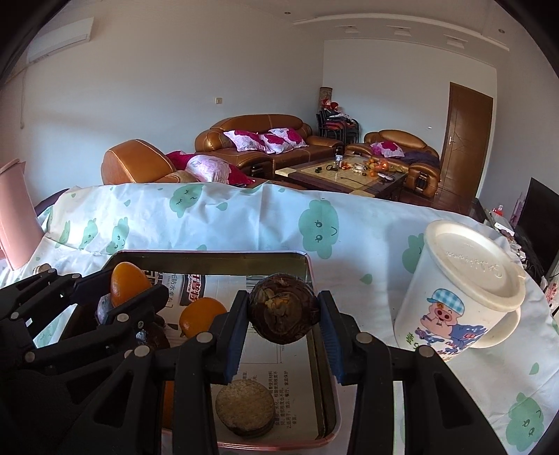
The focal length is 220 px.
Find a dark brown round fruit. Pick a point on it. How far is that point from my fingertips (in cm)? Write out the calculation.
Where the fingertips would meet: at (283, 300), depth: about 12.9 cm
Dark brown round fruit: at (284, 310), depth: about 9.9 cm
Forward = object depth - fingertip depth = 9.9 - 12.9 = -3.0 cm
Right of the fingertips: about 0.0 cm
Down from the fingertips: about -0.3 cm
Straight-line distance = sqrt(forward^2 + right^2 + down^2) = sqrt((-3.0)^2 + 0.0^2 + (-0.3)^2) = 3.0 cm
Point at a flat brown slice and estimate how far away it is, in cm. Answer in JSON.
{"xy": [245, 406], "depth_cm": 9.1}
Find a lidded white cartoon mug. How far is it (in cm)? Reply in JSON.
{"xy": [461, 291], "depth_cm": 8.6}
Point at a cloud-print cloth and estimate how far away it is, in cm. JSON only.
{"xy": [245, 217], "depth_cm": 23.9}
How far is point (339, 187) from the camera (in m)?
1.35
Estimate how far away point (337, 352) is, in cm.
7.3
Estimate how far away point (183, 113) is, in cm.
203.8
